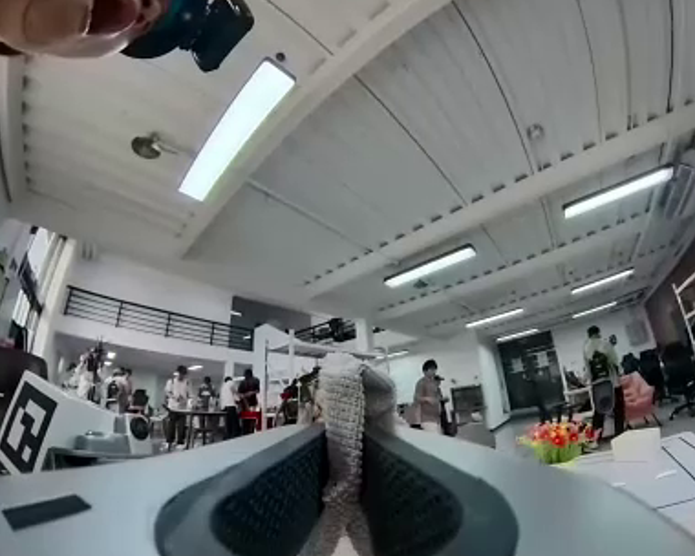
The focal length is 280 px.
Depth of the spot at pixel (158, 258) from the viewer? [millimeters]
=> 3014 millimeters
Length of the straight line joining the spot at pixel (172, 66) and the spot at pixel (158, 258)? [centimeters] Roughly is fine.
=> 236 centimeters
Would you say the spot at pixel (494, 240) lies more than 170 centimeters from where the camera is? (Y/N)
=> Y
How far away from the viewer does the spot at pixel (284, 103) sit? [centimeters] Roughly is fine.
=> 166 centimeters
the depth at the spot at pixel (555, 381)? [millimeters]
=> 5144 millimeters
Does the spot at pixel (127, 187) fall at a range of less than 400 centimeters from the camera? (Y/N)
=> Y
